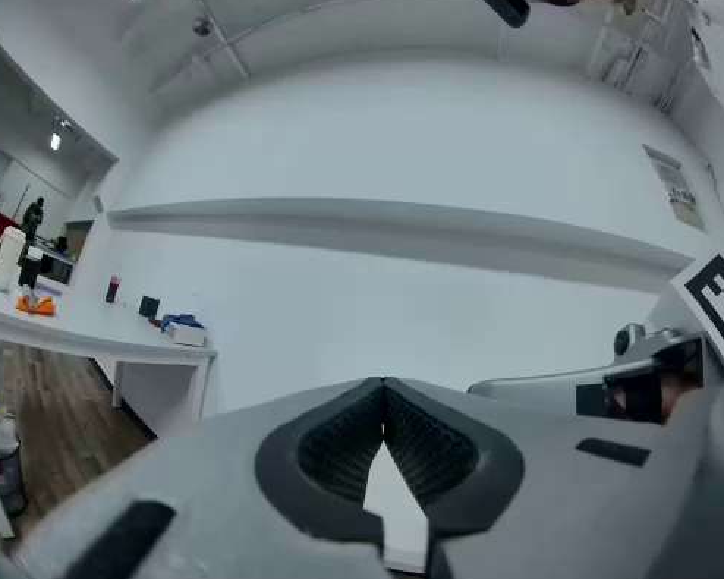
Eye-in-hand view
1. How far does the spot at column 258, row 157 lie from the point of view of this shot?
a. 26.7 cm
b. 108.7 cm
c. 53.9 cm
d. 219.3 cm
b. 108.7 cm
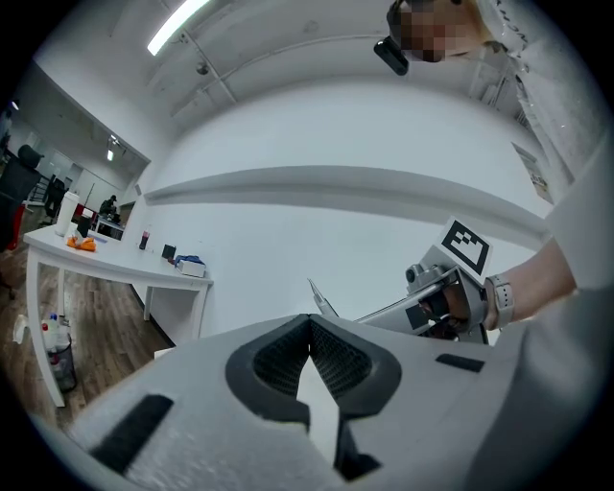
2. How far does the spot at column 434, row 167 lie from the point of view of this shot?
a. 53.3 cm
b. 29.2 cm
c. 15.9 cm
a. 53.3 cm
